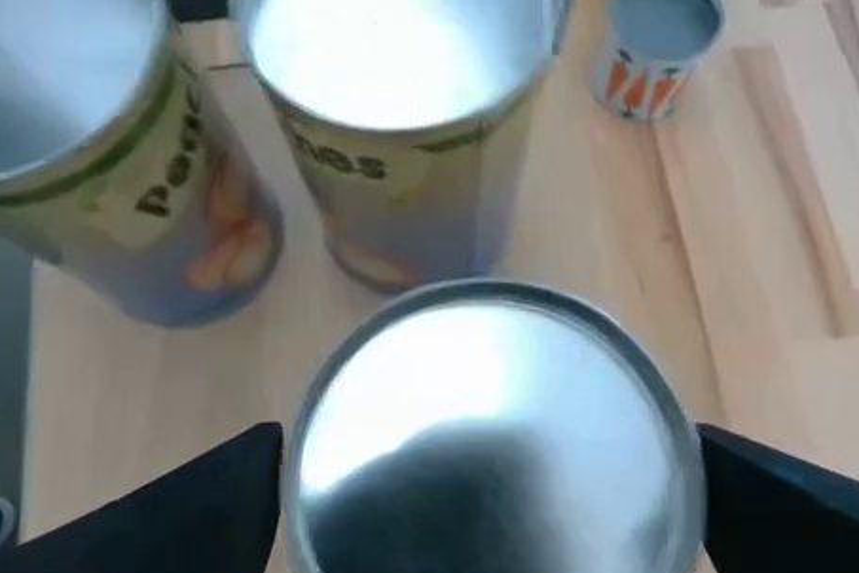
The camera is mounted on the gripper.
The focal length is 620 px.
the metal-topped can from gripper fingertips (mm) = 13
